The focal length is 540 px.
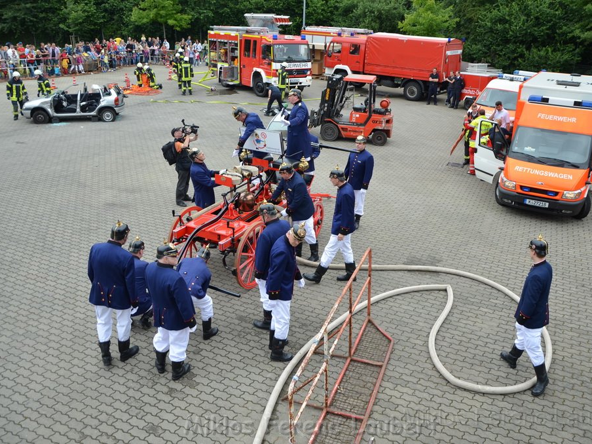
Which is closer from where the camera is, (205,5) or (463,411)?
(463,411)

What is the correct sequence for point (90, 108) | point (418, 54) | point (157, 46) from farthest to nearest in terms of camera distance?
point (157, 46) > point (418, 54) > point (90, 108)

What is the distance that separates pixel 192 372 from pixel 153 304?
1113 millimetres

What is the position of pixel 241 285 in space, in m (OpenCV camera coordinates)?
(-0.85, 0.99, 8.44)

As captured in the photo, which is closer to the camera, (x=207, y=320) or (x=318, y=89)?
(x=207, y=320)

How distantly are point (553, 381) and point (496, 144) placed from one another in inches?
301

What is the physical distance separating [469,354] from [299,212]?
3.42 metres

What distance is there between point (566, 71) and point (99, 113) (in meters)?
23.5

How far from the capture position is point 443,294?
28.4ft

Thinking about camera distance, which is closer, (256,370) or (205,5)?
(256,370)

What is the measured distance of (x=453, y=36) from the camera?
35914 millimetres

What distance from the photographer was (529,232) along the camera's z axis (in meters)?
11.2

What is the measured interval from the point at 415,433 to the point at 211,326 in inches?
121

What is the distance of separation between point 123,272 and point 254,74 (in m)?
19.7

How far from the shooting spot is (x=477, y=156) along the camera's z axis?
1382 centimetres

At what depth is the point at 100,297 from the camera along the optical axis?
6487mm

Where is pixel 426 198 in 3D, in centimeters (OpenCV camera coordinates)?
(320, -59, 1309)

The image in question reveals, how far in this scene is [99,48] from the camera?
33.8m

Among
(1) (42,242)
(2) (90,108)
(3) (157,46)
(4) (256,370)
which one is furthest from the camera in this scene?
(3) (157,46)

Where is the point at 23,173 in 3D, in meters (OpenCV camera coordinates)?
(-7.09, -1.27, 14.23)

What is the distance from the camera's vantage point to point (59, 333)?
24.6ft

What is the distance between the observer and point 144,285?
721cm

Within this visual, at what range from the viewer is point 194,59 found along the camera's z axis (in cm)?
3676
